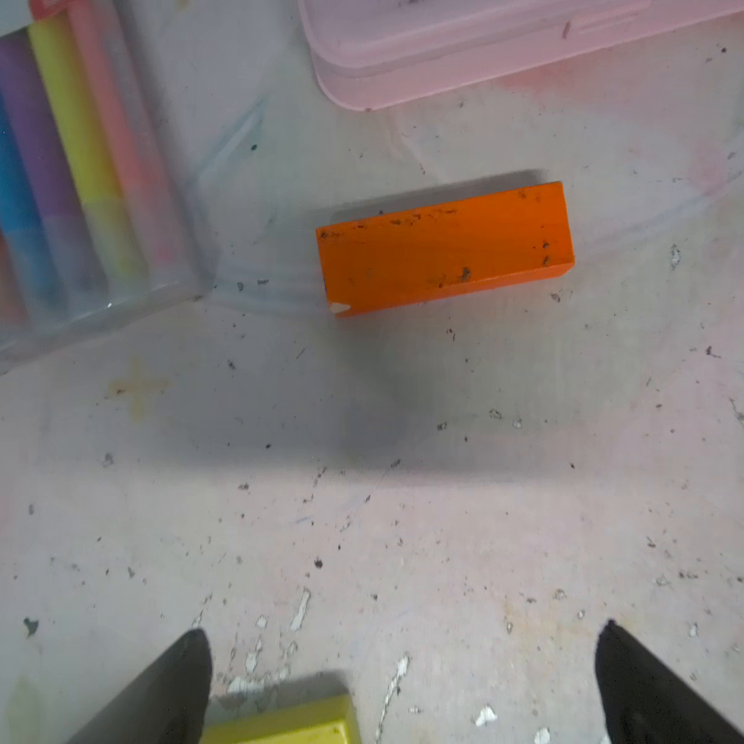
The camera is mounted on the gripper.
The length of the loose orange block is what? around 8.9 centimetres
